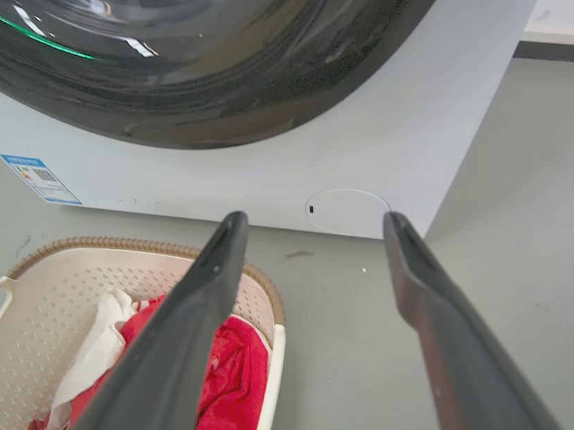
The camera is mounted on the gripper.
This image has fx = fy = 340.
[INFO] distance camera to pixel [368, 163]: 38.4 centimetres
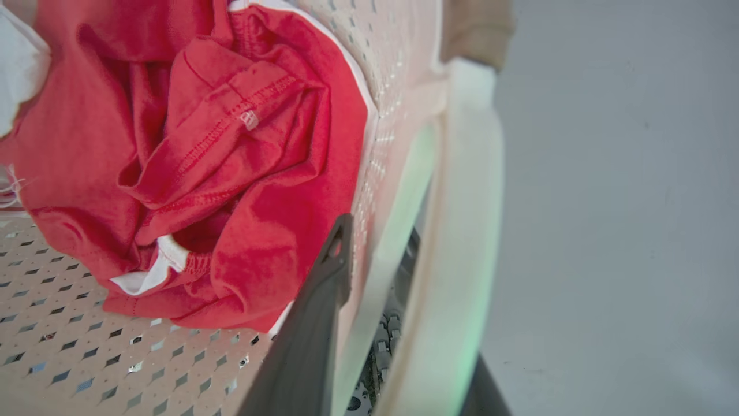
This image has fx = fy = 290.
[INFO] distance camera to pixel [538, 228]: 42.8 centimetres
